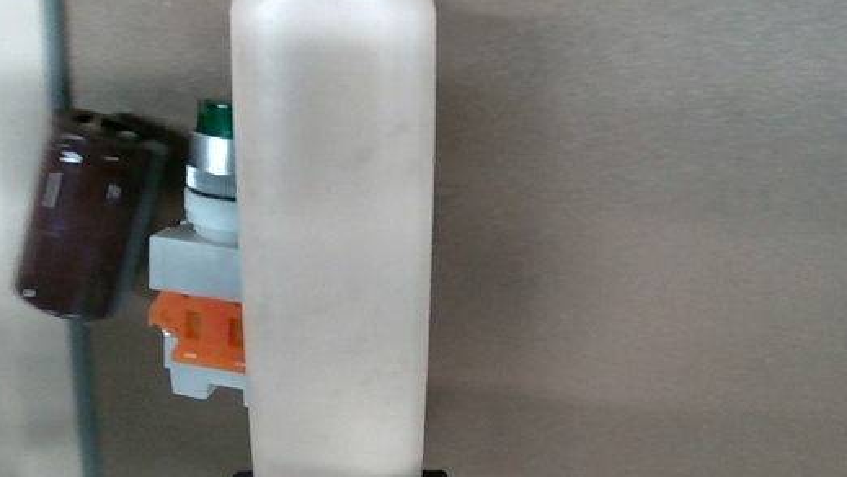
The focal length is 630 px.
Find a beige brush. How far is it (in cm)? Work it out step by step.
Position in the image: (337, 239)
Opposite edges: (243, 308), (430, 308)
Size in the image = 430 − 243 = 187 px
Physical size ≈ 3.8 cm
Depth = focal length × physical size / size in the image = 630 × 3.8 / 187 = 12.8 cm
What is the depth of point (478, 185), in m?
0.17
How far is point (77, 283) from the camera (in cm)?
16.1
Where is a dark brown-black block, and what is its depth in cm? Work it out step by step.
Position in the image: (90, 214)
Opposite edges: (67, 317), (116, 119)
Size in the image = √((116 − 67)² + (317 − 119)²) = 204 px
Physical size ≈ 5.3 cm
Depth = focal length × physical size / size in the image = 630 × 5.3 / 204 = 16.4 cm
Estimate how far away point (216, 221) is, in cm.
15.9
